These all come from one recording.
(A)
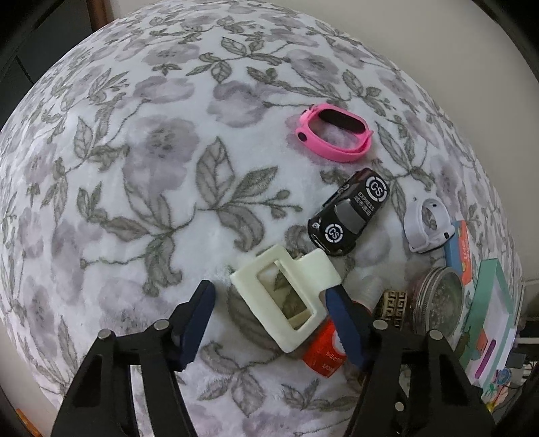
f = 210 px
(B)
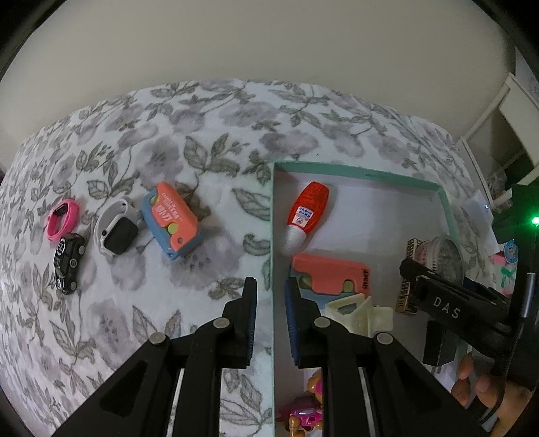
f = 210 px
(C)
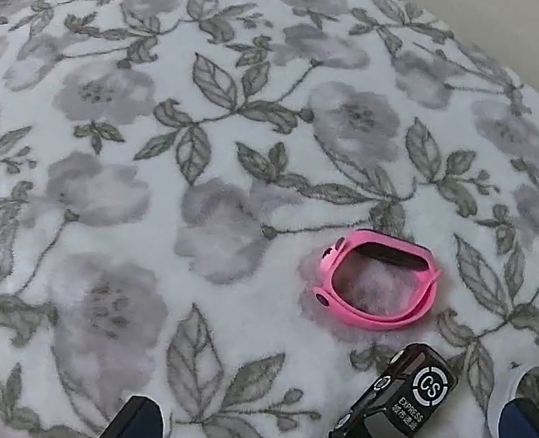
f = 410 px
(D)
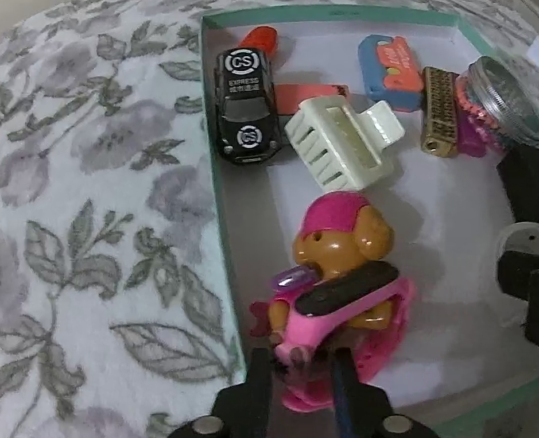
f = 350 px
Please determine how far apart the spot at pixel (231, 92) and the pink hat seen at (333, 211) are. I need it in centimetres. 8.2
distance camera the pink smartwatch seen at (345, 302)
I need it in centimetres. 11.6
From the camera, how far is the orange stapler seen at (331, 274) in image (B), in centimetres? 15.9
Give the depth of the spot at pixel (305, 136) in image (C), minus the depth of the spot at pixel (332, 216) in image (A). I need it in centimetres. 12.4
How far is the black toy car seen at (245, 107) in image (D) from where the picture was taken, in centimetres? 17.3
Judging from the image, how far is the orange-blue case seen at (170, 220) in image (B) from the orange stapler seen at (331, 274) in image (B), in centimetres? 14.4
